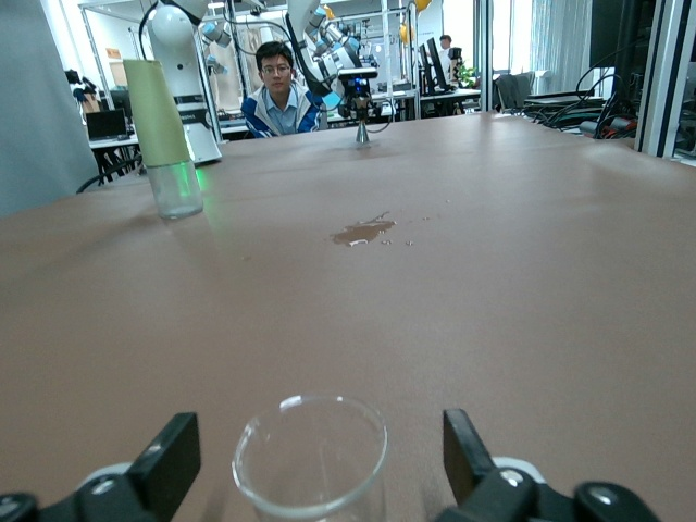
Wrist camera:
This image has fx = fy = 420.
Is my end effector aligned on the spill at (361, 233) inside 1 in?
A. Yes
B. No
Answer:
B. No
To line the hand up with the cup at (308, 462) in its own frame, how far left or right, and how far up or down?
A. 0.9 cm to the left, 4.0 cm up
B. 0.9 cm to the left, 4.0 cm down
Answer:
B. 0.9 cm to the left, 4.0 cm down
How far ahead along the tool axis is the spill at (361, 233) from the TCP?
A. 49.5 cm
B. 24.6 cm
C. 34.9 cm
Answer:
C. 34.9 cm
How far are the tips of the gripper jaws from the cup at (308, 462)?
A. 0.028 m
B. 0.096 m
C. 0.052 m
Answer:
C. 0.052 m
